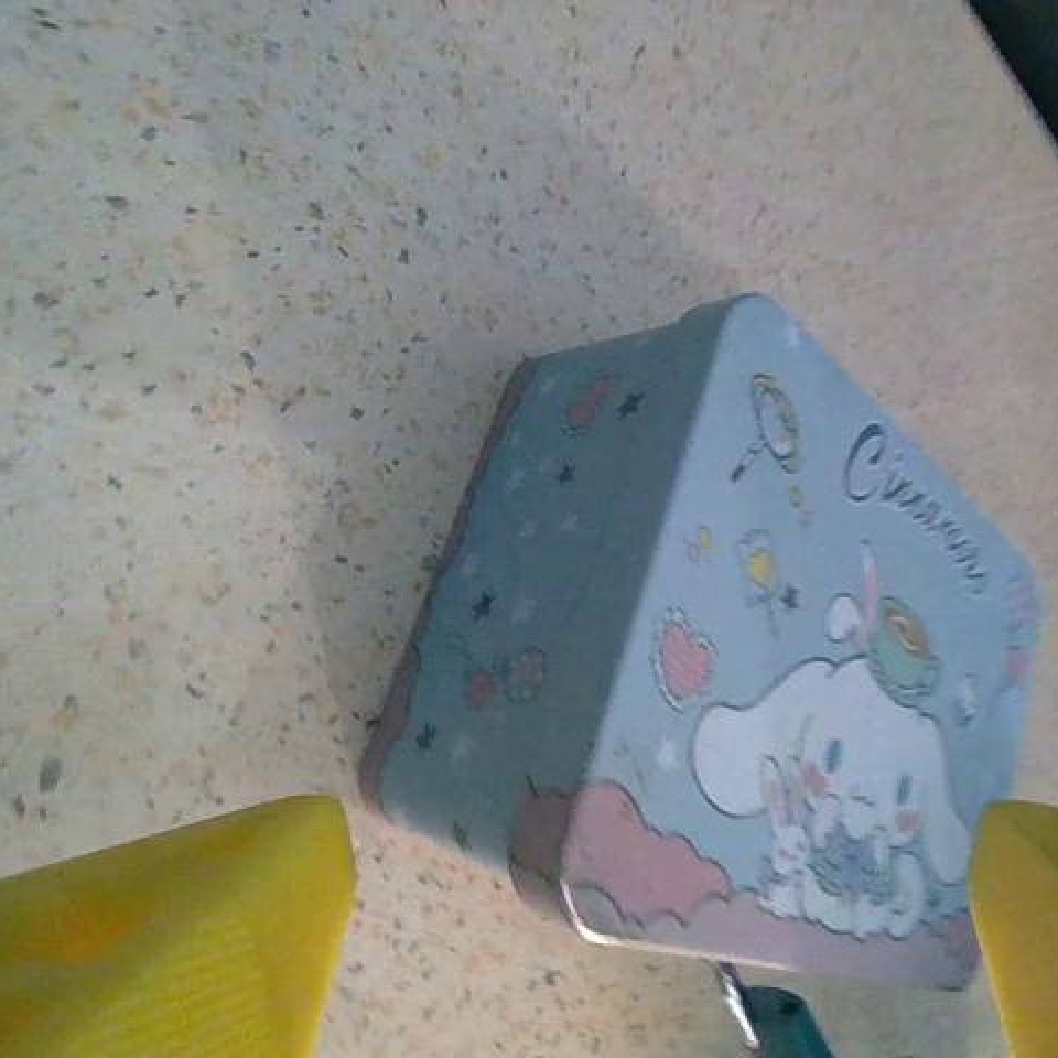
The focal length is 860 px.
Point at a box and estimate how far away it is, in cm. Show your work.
Position in the image: (825, 640)
Edge pixels: (636, 949), (857, 384)
Size in pixels = sqrt((857 - 636)**2 + (949 - 384)**2) = 607 px
True size ~ 13.0 cm
Distance = focal length * true size / size in pixels = 860 * 13.0 / 607 = 18.4 cm
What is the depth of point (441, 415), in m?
0.21
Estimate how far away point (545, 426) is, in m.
0.20
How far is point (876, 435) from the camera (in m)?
0.21
